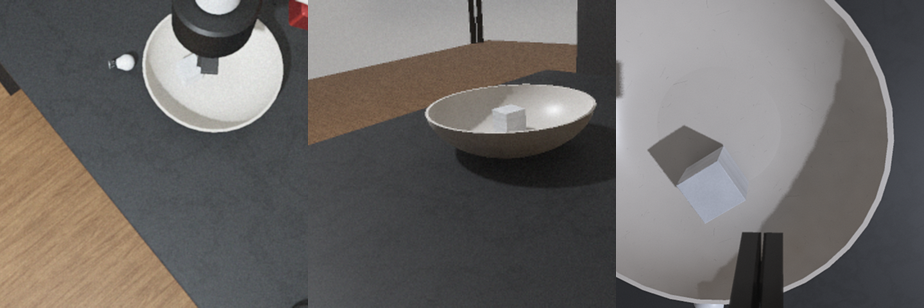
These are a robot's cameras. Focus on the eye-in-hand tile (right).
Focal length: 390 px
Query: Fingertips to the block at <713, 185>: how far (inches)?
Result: 3.5
